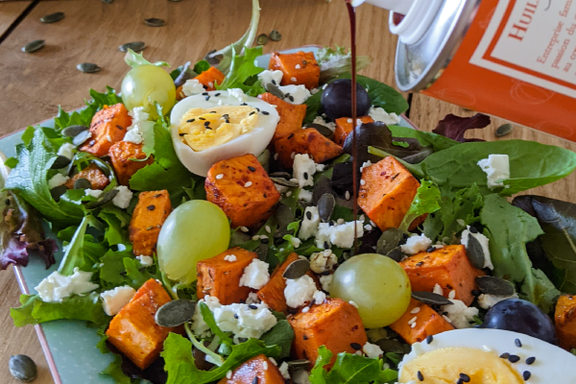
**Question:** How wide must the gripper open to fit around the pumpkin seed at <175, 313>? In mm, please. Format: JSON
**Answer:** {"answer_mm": 9}

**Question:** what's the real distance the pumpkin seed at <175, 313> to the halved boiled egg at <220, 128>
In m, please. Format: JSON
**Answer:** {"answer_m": 0.084}

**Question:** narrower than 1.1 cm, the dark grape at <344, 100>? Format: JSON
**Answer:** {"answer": false}

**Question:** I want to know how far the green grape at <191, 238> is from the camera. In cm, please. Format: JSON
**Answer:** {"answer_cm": 29.6}

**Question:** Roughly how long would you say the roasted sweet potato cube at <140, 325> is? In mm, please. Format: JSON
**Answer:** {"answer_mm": 31}

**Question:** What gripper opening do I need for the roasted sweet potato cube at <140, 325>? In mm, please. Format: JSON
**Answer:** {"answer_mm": 22}

